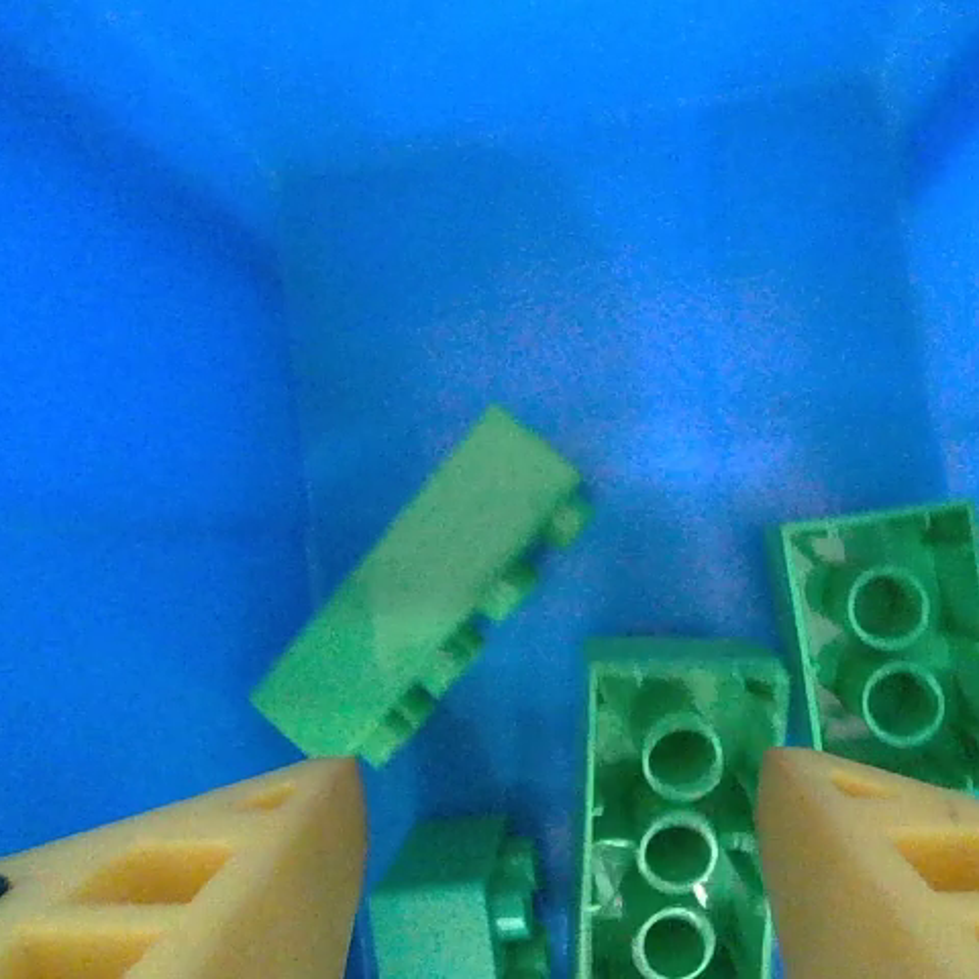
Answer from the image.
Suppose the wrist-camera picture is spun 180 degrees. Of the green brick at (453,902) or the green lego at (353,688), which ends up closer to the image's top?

the green brick

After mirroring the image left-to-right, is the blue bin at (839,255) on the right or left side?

left

